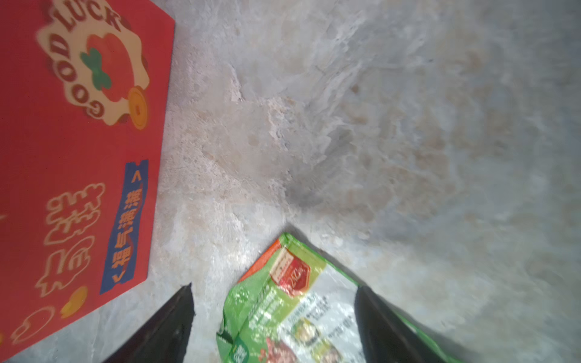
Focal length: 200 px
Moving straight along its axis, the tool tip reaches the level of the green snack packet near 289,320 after 2.3 cm.
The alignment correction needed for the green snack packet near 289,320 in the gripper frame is 1.1 cm to the right and 5.5 cm down.
